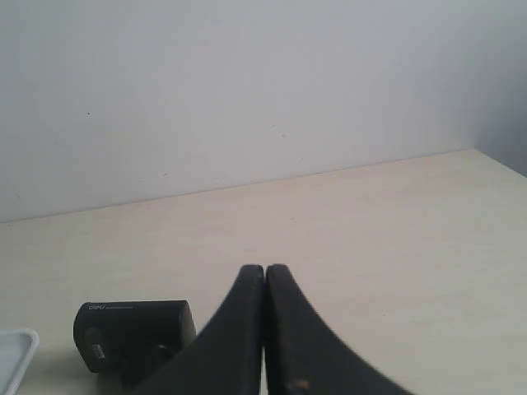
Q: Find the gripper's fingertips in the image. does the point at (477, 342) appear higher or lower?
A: lower
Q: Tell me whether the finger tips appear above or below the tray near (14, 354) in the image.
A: above
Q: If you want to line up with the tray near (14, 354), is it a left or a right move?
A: left
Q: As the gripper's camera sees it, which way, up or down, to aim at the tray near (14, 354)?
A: down
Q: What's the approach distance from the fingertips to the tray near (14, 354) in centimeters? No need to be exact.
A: 22
